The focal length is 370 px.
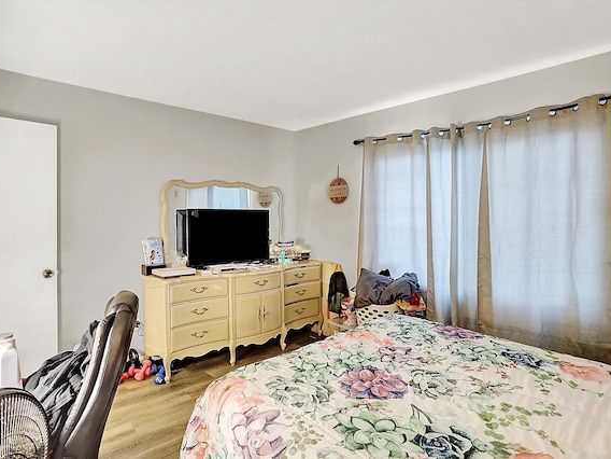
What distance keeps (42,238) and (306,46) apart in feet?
7.88

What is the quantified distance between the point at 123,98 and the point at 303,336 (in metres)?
3.02

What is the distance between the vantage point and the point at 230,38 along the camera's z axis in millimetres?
2168

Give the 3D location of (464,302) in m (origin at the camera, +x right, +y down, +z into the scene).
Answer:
(1.33, 0.61, 3.11)

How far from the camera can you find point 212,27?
6.68 ft

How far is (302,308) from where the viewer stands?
396cm

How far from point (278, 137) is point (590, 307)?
3.39 m

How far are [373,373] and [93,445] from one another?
1.14 m

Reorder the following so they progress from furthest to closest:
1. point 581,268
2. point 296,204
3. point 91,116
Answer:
point 296,204
point 91,116
point 581,268

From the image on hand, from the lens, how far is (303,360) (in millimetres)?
1845

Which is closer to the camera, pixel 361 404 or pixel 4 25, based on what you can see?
pixel 361 404

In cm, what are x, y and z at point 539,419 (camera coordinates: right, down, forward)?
(84, 68, 135)

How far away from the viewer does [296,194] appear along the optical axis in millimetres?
4604

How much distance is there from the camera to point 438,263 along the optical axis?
326cm

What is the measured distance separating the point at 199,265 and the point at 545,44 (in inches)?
125

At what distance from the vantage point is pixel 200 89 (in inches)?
121

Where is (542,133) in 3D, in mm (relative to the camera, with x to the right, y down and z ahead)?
(1691, -688, 2670)

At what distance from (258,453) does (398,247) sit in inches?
104

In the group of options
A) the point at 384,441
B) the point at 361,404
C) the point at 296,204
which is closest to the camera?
the point at 384,441

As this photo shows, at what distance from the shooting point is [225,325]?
333 centimetres

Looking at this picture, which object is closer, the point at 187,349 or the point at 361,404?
the point at 361,404

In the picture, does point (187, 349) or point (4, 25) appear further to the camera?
point (187, 349)

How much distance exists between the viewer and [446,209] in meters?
3.23
